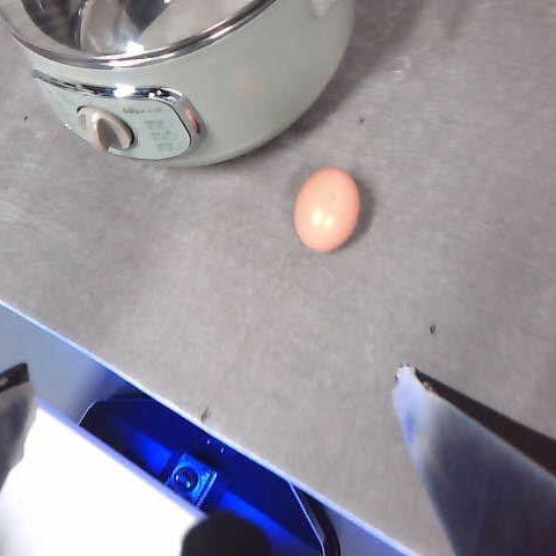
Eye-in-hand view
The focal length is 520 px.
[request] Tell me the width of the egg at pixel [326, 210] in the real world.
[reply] I'd say 4.3 centimeters.
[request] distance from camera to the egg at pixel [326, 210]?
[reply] It's roughly 34.7 centimeters from the lens.
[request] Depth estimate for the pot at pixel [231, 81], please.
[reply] It's roughly 31.7 centimeters from the lens.
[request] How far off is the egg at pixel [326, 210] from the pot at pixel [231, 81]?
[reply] Looks like 10.2 centimeters.
